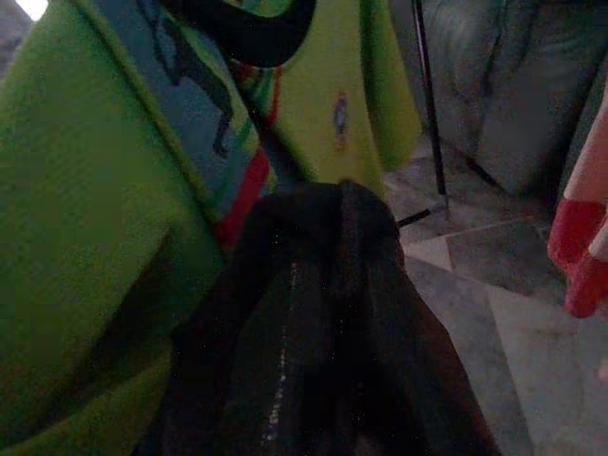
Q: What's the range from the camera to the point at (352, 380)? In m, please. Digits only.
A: 0.07
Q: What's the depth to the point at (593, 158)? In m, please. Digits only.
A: 0.41
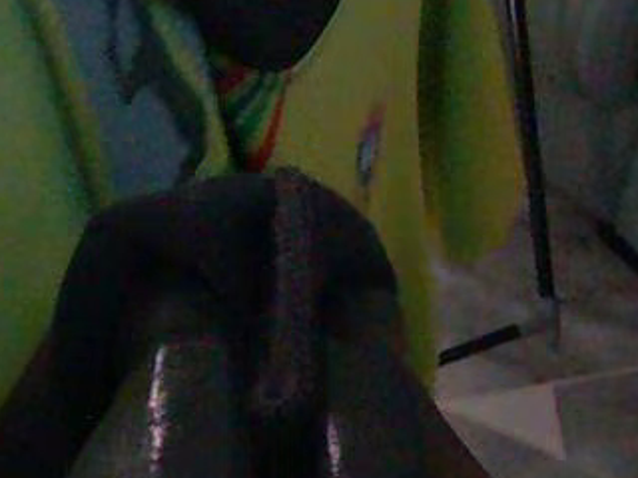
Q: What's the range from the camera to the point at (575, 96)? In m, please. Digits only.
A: 0.95
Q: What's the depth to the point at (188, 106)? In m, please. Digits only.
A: 0.15
